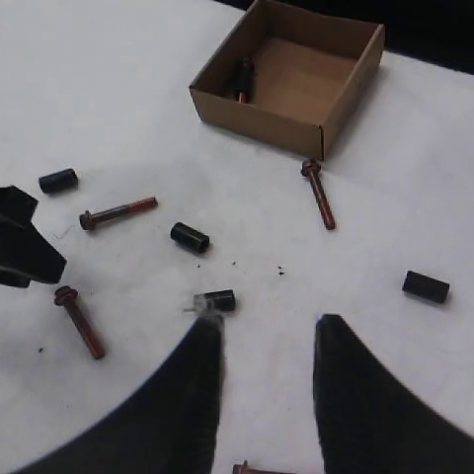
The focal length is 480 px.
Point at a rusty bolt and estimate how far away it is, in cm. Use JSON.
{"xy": [88, 219], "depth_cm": 47.1}
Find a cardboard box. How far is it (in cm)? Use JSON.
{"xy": [316, 61], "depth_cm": 55.6}
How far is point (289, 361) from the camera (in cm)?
39.4
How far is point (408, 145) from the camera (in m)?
0.49
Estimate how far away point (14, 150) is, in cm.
54.8
